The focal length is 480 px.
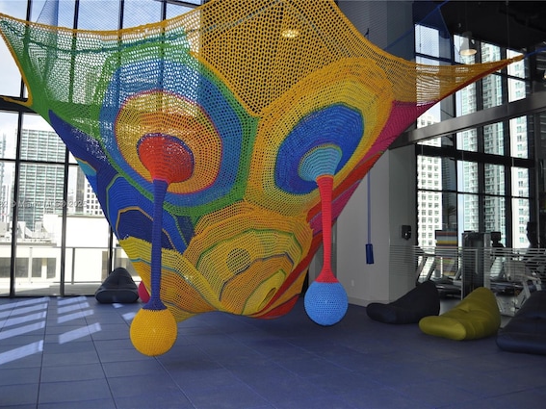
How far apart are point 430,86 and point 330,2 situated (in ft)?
4.39

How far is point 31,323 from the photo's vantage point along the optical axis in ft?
19.6

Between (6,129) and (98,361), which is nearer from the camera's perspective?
(98,361)

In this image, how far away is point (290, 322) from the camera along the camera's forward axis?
6384mm

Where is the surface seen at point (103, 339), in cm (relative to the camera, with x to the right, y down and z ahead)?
(-180, 143, 512)

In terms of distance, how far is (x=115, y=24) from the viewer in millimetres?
3161

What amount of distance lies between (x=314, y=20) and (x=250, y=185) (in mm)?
1366

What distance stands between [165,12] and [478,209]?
4.70 metres

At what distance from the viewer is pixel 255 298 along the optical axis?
4441 mm

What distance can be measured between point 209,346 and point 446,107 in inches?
188

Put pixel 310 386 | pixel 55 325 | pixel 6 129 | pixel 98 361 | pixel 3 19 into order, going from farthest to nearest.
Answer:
pixel 6 129 → pixel 55 325 → pixel 98 361 → pixel 310 386 → pixel 3 19

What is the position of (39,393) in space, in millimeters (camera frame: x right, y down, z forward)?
(-1596, 1287, 3290)

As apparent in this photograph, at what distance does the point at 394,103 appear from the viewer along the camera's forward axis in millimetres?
3745

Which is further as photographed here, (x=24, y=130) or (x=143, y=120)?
(x=24, y=130)

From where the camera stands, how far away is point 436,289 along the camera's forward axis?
6761 millimetres

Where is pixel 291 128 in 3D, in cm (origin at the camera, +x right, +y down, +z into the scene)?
(13, -53, 337)

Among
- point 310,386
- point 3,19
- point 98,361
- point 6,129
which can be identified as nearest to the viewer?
point 3,19

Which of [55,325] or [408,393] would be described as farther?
[55,325]

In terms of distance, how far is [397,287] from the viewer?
7639 millimetres

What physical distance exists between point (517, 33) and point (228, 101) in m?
4.73

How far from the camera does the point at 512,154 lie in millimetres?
6013

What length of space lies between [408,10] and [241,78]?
407 centimetres

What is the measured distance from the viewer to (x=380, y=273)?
7.77 m
